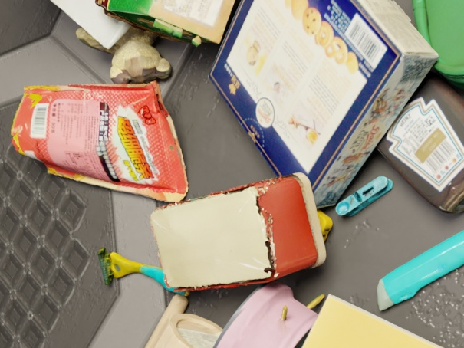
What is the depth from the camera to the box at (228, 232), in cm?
63.7
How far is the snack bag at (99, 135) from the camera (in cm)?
76.5
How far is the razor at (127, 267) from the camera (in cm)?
75.5
